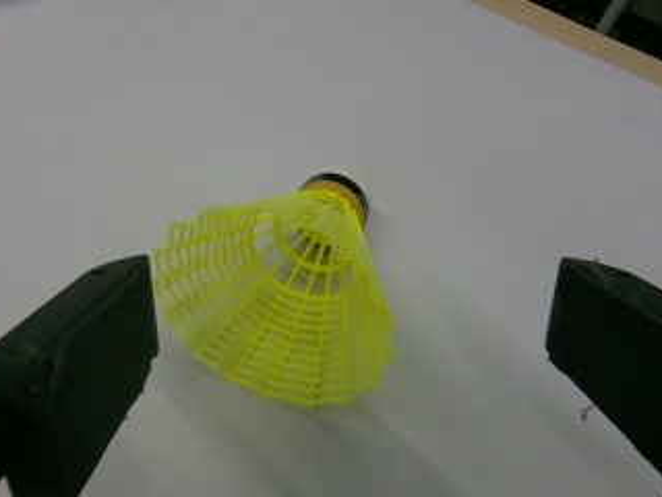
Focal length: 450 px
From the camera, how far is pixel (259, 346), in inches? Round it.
6 inches
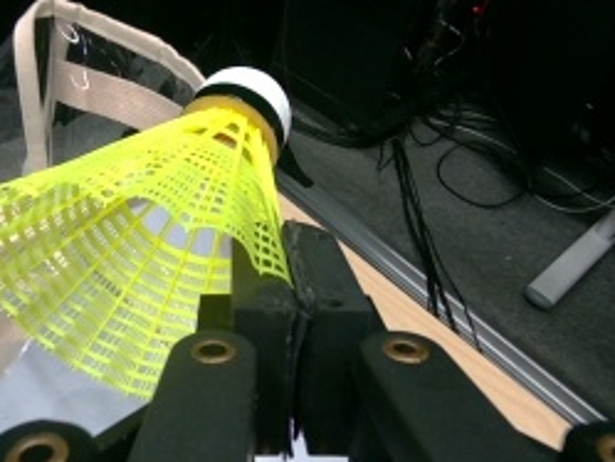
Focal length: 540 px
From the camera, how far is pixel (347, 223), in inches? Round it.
57 inches
